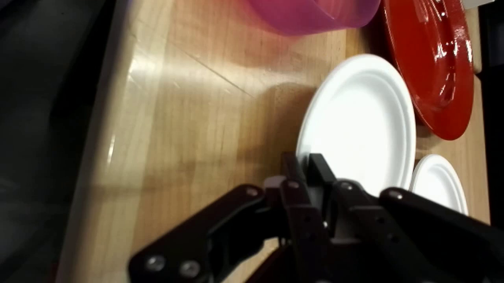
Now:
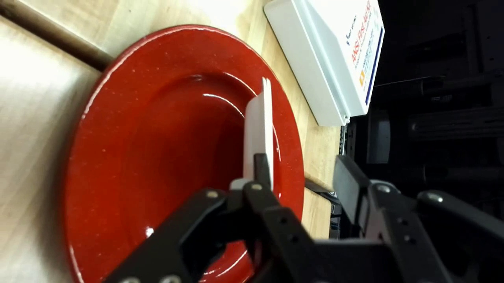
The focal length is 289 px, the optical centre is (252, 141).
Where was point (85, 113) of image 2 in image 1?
out of view
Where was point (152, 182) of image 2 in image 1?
[394, 27]
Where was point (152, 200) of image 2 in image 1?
[396, 38]
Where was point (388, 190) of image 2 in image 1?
on the gripper
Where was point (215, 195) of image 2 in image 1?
on the gripper
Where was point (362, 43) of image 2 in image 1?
out of view
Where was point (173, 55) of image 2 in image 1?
out of view
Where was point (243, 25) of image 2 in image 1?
out of view
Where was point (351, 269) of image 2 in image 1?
on the gripper
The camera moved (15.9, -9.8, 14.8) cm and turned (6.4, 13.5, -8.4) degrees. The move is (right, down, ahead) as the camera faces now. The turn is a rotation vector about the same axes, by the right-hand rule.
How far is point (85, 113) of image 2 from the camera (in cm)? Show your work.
Same point in image 1: out of view, so can't triangulate
Depth by eye ≈ 15.3 cm
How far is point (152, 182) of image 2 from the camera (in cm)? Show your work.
Same point in image 1: (394, 27)
Lens distortion: small
Corrected for the turn = (394, 27) rotated by (-6.4, -13.5, 8.4) degrees = (325, 85)
Shift in x = 325 - 152 = 173 px
Pixels from centre = 325 - 252 = 73 px
Depth = (focal length * move right - pixels from centre * move ahead) / shift = (289 * 15.9 - 73 * 14.8) / 173 = (4595.1 - 1080.4) / 173 = 3514.7 / 173 = 20.3 cm
